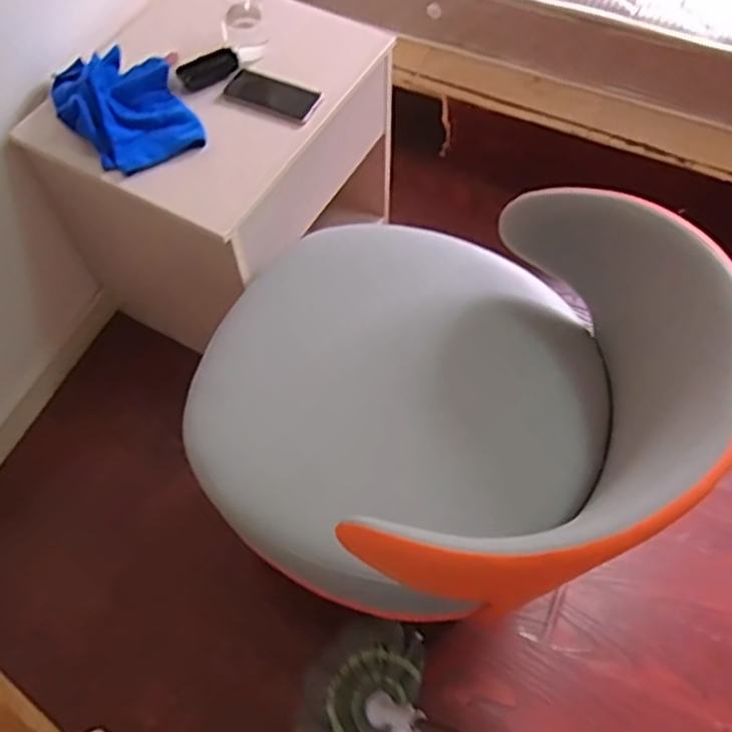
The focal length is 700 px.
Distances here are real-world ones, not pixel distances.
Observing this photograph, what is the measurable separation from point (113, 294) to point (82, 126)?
18.86 inches

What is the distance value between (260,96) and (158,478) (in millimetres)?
824

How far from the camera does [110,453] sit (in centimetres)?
151.6

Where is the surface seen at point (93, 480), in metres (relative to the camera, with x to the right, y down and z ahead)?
(-0.583, 0.246, 1.507)

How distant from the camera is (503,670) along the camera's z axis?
1.279 metres

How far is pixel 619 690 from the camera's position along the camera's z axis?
1277 mm

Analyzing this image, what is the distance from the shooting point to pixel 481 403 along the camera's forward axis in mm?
1061

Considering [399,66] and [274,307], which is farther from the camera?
[399,66]

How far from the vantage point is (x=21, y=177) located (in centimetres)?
130.7

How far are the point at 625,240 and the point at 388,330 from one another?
370mm

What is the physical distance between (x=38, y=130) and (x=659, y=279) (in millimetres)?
982

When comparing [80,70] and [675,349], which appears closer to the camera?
[675,349]

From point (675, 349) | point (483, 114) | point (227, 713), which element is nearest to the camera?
point (675, 349)

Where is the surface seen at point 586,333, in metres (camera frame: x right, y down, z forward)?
(0.348, -0.051, 1.111)

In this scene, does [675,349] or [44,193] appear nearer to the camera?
[675,349]

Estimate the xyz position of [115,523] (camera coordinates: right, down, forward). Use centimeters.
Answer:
(-53.8, 34.0, 151.2)

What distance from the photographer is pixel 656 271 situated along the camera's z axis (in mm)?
915

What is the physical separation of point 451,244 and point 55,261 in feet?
2.639

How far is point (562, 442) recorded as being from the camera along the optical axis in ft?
3.399

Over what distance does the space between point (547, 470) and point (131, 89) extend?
2.948 feet

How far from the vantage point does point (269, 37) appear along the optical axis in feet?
4.238

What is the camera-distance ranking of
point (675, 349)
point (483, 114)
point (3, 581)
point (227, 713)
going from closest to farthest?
point (675, 349) < point (227, 713) < point (3, 581) < point (483, 114)

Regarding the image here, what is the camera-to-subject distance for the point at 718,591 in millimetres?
1341
